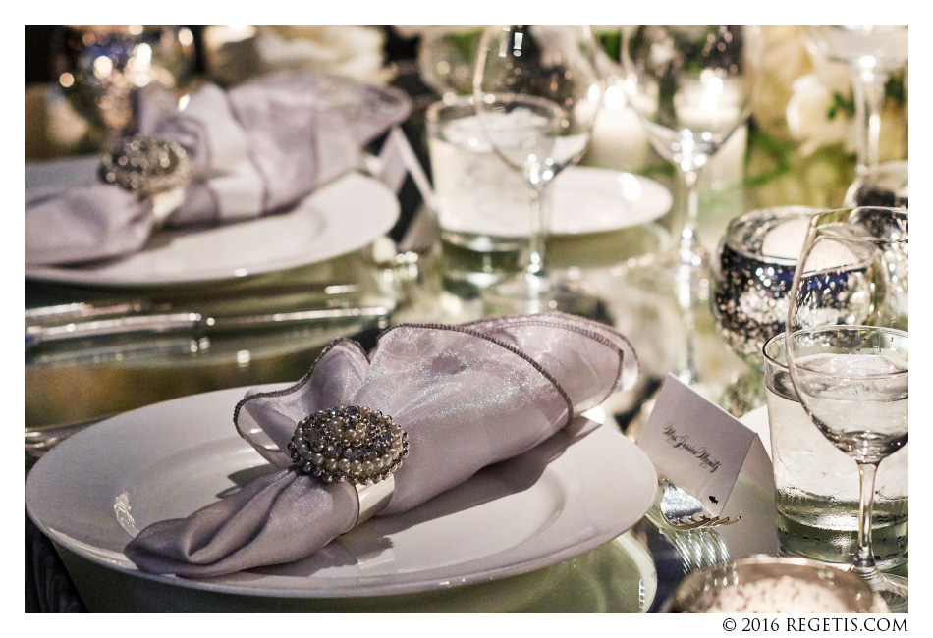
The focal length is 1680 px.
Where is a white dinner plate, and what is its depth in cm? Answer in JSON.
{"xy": [364, 557], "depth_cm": 67.1}
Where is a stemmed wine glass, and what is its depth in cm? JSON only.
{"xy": [855, 351], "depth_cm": 68.0}
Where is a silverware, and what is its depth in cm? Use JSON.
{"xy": [191, 323], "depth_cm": 93.7}
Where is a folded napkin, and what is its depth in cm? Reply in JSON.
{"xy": [435, 411], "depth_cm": 70.3}
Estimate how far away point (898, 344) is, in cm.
68.3
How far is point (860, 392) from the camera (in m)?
0.638
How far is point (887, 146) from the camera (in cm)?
114.3
